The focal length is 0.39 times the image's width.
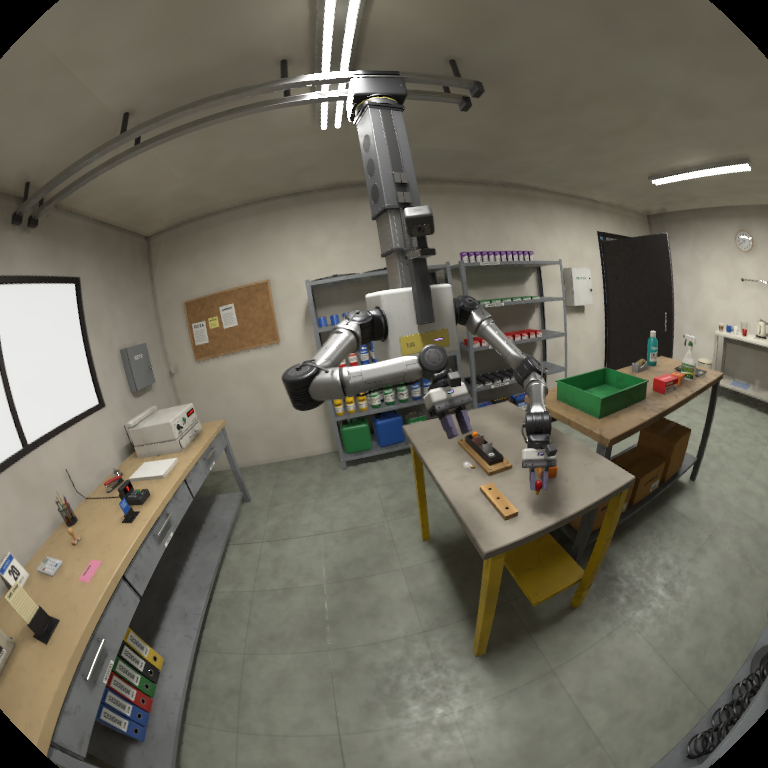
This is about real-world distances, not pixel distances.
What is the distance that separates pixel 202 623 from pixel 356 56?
9.626 ft

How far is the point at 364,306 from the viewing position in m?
2.758

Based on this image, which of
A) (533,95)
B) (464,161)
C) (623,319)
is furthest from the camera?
(623,319)

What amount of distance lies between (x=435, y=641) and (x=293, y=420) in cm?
234.3

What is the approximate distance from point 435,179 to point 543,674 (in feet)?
12.158

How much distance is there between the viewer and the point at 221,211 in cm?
226.2

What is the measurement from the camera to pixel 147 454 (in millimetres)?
1569

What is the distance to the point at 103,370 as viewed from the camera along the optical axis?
152.4cm

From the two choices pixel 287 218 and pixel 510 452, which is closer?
pixel 510 452

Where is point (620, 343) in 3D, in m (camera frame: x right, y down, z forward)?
(3.135, -0.537, 3.143)

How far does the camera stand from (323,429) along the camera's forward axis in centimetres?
298.2

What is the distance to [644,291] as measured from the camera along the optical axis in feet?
8.233

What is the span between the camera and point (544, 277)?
9.894 feet

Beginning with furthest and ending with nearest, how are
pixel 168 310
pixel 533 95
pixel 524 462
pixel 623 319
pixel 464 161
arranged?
pixel 623 319 > pixel 168 310 > pixel 464 161 > pixel 533 95 > pixel 524 462

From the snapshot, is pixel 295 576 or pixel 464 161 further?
pixel 464 161

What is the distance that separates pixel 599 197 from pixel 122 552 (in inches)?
210.08

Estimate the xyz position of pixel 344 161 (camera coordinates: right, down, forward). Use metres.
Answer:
(-0.308, -1.735, 1.910)

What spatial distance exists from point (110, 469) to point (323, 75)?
2545 mm

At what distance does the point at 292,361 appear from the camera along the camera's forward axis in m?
2.760

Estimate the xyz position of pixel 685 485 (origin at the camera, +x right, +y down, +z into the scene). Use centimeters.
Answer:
(226.1, 76.1, 137.1)

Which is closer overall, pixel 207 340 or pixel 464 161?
pixel 464 161

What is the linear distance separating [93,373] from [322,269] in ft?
6.933

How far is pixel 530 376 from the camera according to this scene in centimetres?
96.9
